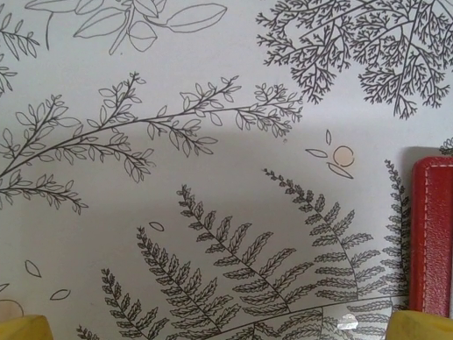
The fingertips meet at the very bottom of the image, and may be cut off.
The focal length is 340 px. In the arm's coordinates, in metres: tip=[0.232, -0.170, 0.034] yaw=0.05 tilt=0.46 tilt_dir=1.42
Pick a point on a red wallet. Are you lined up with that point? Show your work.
Red wallet: at (434, 179)
Spot straight below the gripper: (213, 304)
Gap right in the picture ≈ 0.073 m
Gap up in the picture ≈ 0.041 m
Picture right, in the arm's axes = (cos(yaw), sin(yaw)) = (cos(0.05), sin(0.05)) = (0.999, 0.050)
Picture up, in the arm's axes = (-sin(yaw), cos(yaw)) = (-0.050, 0.999)
Move = gap right · picture right + gap up · picture up = 0.073 · (0.999, 0.050) + 0.041 · (-0.050, 0.999) = (0.071, 0.045) m
New position = tip + move = (0.232, -0.170) + (0.071, 0.045) = (0.303, -0.125) m
Distance to move = √(0.071² + 0.045²) = 0.084 m
Lined up (within 0.02 m)? 0.084 ≥ 0.02, so no
